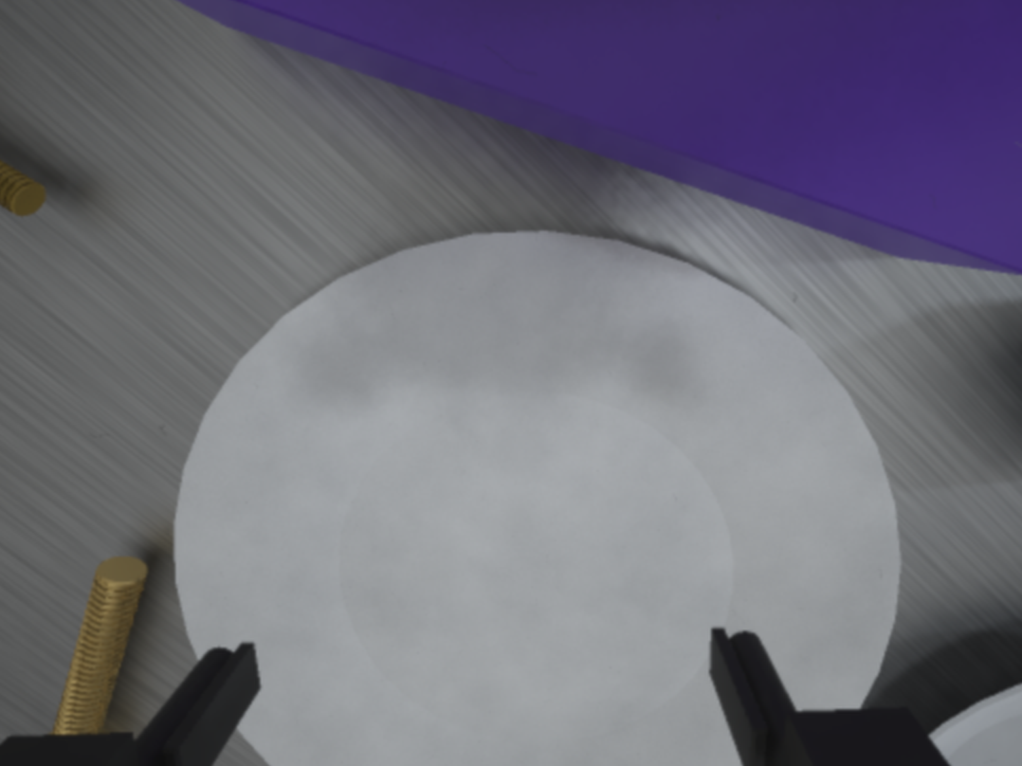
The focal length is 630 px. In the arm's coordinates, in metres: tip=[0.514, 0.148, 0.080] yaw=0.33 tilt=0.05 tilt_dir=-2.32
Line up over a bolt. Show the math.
Bolt: at (100, 646)
Going straight down, the gripper lands at: (529, 440)
Gap right in the image ≈ -0.158 m
Gap up in the image ≈ -0.072 m
Image right, in the arm's axes = (cos(yaw), sin(yaw)) = (cos(0.33), sin(0.33)) = (0.946, 0.324)
Image up, in the arm's axes = (-sin(yaw), cos(yaw)) = (-0.324, 0.946)
Move = gap right × image right + gap up × image up = -0.158 × (0.946, 0.324) + (-0.072) × (-0.324, 0.946) = (-0.126, -0.119) m
Goal = tip + move = (0.514, 0.148) + (-0.126, -0.119) = (0.388, 0.029) m
Distance to move = √((-0.126)² + (-0.119)²) = 0.173 m
Already lined up (within 0.02 m)? 0.173 ≥ 0.02, so no
